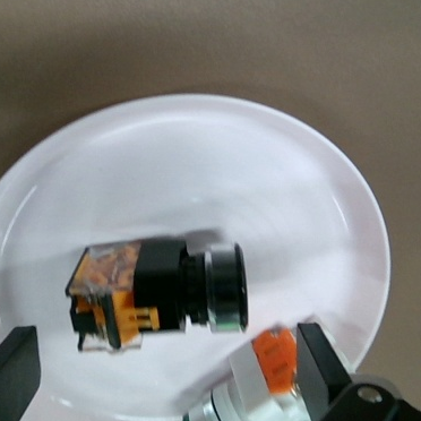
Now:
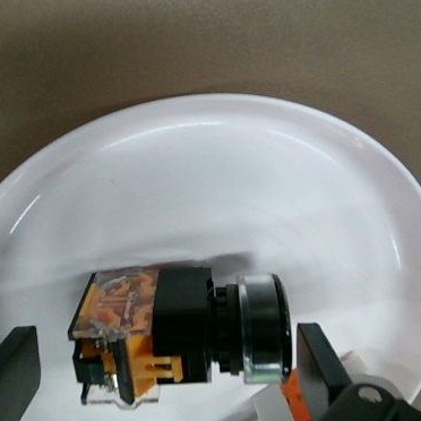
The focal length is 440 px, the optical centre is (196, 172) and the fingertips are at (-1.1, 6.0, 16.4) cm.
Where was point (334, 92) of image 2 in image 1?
[283, 90]
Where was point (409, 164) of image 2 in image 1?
[351, 151]
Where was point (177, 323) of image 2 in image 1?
[153, 281]
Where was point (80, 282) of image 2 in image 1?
[76, 253]
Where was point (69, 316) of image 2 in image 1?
[66, 278]
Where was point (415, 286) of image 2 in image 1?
[362, 257]
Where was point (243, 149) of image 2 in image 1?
[210, 141]
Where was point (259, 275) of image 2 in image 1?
[224, 245]
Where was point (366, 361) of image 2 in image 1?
[326, 323]
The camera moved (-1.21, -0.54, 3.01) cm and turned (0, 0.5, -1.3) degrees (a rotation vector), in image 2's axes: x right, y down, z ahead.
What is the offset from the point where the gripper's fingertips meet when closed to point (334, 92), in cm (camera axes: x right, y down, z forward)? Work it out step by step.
Match in image 1: (283, 90)
Lens distortion: small
Without the rotation = (283, 90) rotated by (0, -0.5, 1.3) degrees = (281, 92)
Parallax in x = 281 - 334 = -53 px
Pixels from centre = 281 - 196 = 85 px
Depth = (focal length · move right - pixels from centre · move ahead) / parallax = (440 · (-1.21) - 85 · 3.01) / (-53) = (-532.4 - 255.85) / (-53) = -788.25 / (-53) = 14.9 cm
Right of the camera = (x - centre x) · depth / focal length = (334 - 196) · 14.9 / 440 = 4.7 cm
Down from the camera = (y - centre y) · depth / focal length = (92 - 172) · 14.9 / 440 = -2.7 cm
From the fingertips = (right, down, depth) - fingertips = (4.7, -2.7, 14.9) - (-1.1, 6.0, 16.4) = (5.8, -8.7, -1.5) cm
Would closing now pinch that exact spot? no
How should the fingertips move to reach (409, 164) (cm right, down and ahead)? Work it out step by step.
Match in image 1: (351, 151)
Lens distortion: small
Without the rotation = (351, 151) rotated by (0, -0.5, 1.3) degrees = (347, 155)
Parallax in x = 347 - 409 = -62 px
Pixels from centre = 347 - 196 = 151 px
Depth = (focal length · move right - pixels from centre · move ahead) / parallax = (440 · (-1.21) - 151 · 3.01) / (-62) = (-532.4 - 454.51) / (-62) = -986.91 / (-62) = 15.9 cm
Right of the camera = (x - centre x) · depth / focal length = (409 - 196) · 15.9 / 440 = 7.7 cm
Down from the camera = (y - centre y) · depth / focal length = (164 - 172) · 15.9 / 440 = -0.3 cm
From the fingertips = (right, down, depth) - fingertips = (7.7, -0.3, 15.9) - (-1.1, 6.0, 16.4) = (8.8, -6.3, -0.5) cm
Would closing now pinch that exact spot? no
